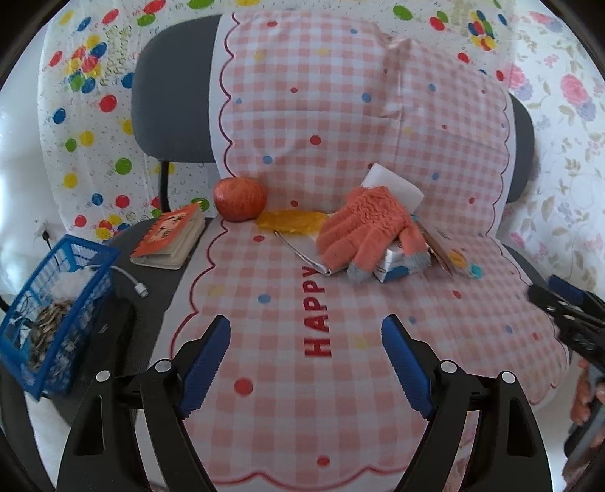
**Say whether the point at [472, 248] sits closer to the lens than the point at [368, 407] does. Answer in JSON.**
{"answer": false}

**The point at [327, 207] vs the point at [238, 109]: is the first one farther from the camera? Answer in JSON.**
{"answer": true}

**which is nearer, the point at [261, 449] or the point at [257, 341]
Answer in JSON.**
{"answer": "point at [261, 449]"}

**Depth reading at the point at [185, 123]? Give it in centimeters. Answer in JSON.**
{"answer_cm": 27.7}

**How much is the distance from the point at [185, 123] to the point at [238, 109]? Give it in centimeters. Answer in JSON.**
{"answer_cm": 8.7}

